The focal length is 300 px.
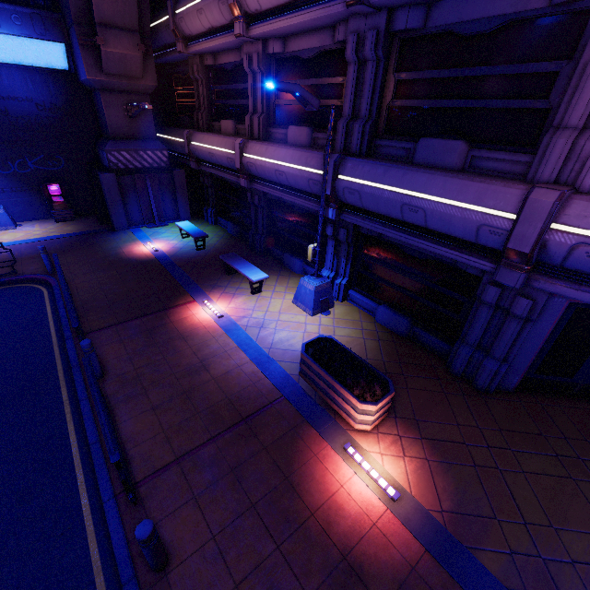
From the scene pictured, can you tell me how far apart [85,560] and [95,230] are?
14.9m

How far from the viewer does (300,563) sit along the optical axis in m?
4.26

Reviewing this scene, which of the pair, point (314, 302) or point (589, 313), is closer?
point (589, 313)

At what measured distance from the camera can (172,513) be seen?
470 cm

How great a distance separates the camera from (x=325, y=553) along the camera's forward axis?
4375mm

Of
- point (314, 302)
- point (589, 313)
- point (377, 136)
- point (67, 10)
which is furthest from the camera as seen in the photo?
point (67, 10)

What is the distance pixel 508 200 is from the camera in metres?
5.20

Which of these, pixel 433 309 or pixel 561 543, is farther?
pixel 433 309

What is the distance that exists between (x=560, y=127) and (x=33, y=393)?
38.6 feet

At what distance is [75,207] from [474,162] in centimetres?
1966

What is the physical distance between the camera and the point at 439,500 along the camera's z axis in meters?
5.08

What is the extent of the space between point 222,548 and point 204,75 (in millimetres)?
16802

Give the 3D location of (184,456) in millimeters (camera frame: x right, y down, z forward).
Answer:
(-2051, 3012, 5492)

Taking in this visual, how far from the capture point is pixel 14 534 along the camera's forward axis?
453cm

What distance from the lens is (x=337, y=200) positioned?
8367 millimetres

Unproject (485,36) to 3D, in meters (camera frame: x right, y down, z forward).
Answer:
(3.70, -5.03, 5.73)

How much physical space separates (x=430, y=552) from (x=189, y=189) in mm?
20636

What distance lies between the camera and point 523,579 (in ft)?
13.9

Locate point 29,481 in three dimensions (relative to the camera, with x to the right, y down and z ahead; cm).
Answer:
(-465, 327, 517)

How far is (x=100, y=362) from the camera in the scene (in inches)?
291

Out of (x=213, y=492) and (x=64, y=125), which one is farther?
(x=64, y=125)

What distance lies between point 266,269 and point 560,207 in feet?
30.8

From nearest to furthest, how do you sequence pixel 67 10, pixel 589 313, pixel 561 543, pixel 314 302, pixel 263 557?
pixel 263 557 → pixel 561 543 → pixel 589 313 → pixel 314 302 → pixel 67 10
